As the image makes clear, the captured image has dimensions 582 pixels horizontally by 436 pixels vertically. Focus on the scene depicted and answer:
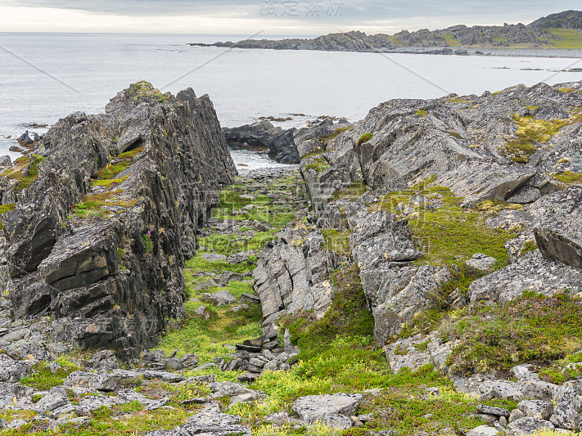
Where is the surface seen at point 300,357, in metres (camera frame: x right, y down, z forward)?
(0.46, 7.07, 22.37)

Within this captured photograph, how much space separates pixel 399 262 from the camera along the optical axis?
75.6 ft

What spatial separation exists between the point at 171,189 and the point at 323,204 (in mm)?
16739

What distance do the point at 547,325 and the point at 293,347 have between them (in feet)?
42.4

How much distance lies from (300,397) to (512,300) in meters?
9.00

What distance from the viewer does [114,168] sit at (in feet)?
132

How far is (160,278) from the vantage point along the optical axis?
3267 centimetres

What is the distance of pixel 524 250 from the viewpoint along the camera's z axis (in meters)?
20.6

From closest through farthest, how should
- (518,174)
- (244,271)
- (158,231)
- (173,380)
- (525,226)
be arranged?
(173,380)
(525,226)
(518,174)
(158,231)
(244,271)

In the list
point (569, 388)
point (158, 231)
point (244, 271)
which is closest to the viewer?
point (569, 388)

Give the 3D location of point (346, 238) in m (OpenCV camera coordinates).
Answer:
(3.87, 1.42, 30.45)

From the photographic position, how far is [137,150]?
45.3 m

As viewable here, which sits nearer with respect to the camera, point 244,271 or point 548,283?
point 548,283

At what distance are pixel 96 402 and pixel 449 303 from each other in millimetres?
14594

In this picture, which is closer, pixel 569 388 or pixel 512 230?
pixel 569 388

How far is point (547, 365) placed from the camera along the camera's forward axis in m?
13.5

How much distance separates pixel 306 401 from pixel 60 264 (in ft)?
51.3

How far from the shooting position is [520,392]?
476 inches

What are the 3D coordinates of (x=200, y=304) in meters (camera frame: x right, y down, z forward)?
(-7.23, 6.91, 35.24)

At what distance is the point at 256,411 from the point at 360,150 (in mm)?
42004

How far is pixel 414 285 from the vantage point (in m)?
20.4

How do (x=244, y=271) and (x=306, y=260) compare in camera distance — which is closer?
(x=306, y=260)

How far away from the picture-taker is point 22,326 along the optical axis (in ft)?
73.9
